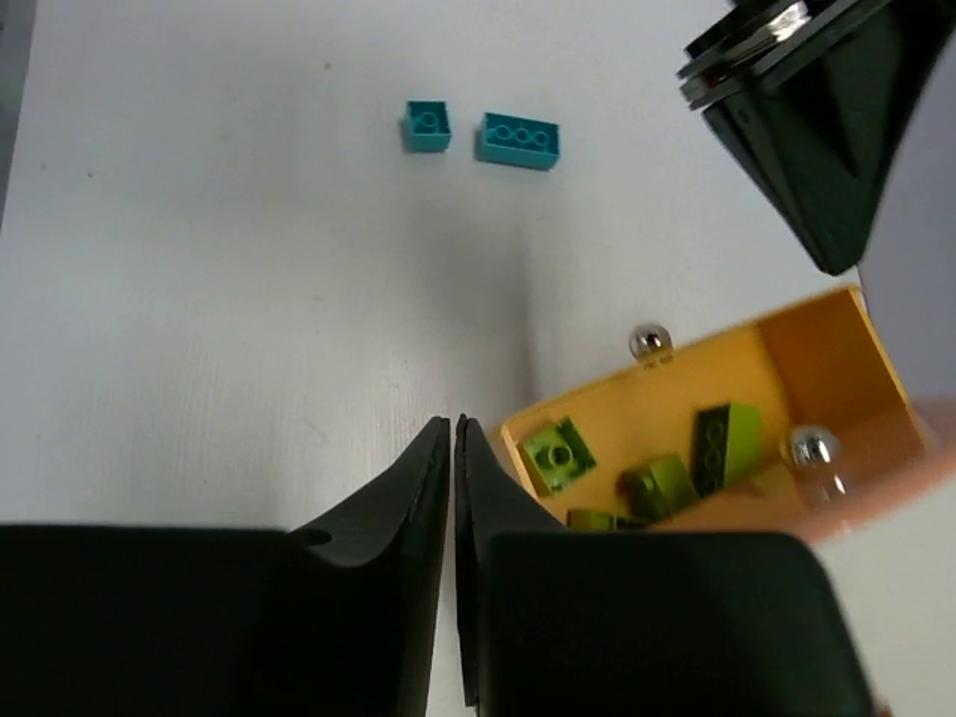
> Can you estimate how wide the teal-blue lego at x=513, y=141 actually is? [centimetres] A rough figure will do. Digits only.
4
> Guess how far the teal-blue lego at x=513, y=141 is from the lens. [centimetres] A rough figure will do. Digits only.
47
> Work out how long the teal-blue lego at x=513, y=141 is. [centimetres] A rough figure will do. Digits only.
6
